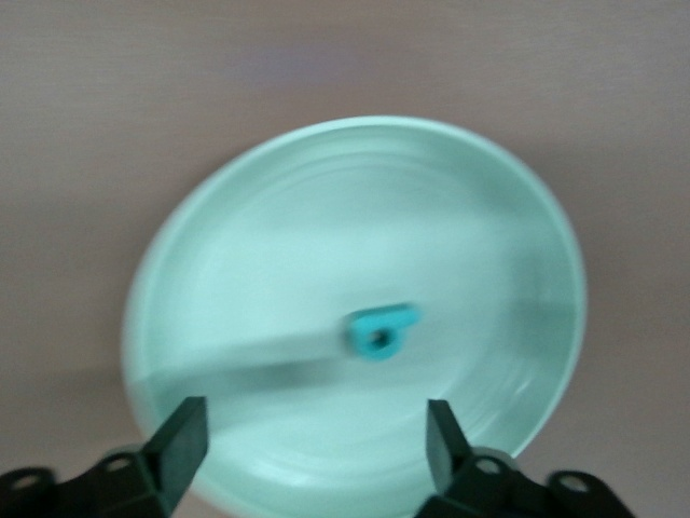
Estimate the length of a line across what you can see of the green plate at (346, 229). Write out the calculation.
Real span ≈ 21.3 cm
Edge pixels: (125, 317), (583, 317)
Span in the image = 583 - 125 = 458 px
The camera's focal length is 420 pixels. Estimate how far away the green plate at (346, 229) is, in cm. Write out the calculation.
Depth = focal length · real span / span in the image = 420 · 21.3 / 458 = 19.5 cm
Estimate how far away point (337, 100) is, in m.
0.175
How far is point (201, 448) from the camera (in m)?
0.147
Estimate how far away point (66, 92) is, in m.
0.159
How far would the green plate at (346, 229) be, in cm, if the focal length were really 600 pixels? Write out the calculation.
Depth = focal length · real span / span in the image = 600 · 21.3 / 458 = 27.9 cm
